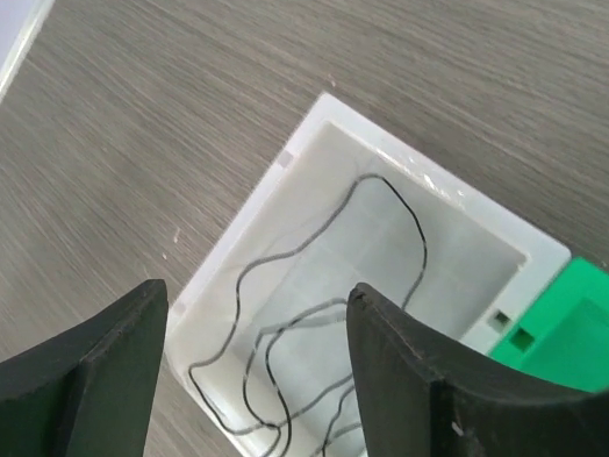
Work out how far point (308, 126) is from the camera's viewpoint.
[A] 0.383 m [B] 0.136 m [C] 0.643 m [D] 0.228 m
D
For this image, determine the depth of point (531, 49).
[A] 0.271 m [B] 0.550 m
A
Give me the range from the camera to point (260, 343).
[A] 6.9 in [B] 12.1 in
B
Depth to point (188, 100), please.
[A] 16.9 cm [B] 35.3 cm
B
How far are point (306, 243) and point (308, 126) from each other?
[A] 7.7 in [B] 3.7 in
B
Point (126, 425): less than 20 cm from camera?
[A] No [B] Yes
B
